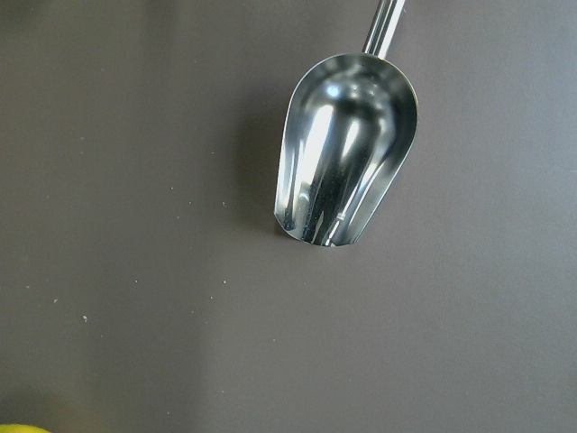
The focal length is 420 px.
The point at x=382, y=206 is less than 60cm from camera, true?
yes
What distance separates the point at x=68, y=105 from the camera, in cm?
33.7cm
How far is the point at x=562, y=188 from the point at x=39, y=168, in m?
0.433m
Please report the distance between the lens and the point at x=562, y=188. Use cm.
35.4cm
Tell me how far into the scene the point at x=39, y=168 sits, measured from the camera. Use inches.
13.1in
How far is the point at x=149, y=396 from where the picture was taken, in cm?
32.9cm
